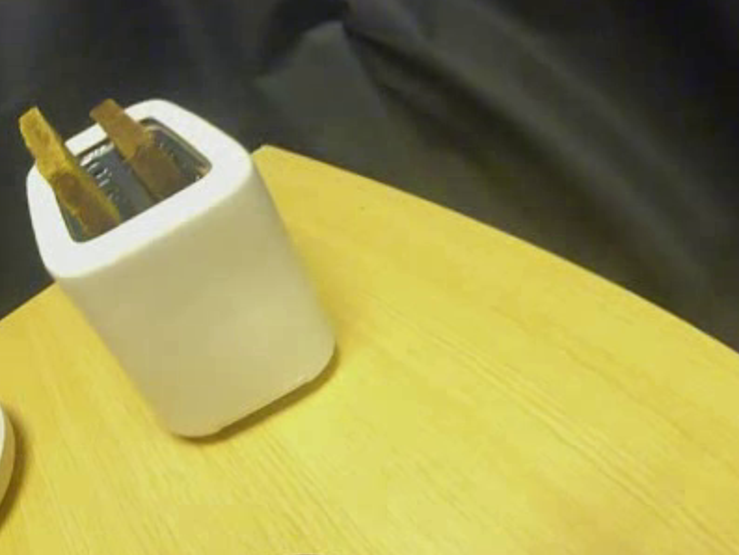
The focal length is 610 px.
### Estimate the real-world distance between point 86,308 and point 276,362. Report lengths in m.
0.112 meters

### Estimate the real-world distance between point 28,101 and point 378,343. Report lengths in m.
0.532 meters

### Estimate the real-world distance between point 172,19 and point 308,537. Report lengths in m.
0.722 meters

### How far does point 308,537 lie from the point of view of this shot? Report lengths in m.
0.279 meters

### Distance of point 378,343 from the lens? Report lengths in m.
0.381 meters

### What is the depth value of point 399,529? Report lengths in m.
0.274 meters

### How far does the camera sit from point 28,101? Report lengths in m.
0.602 meters

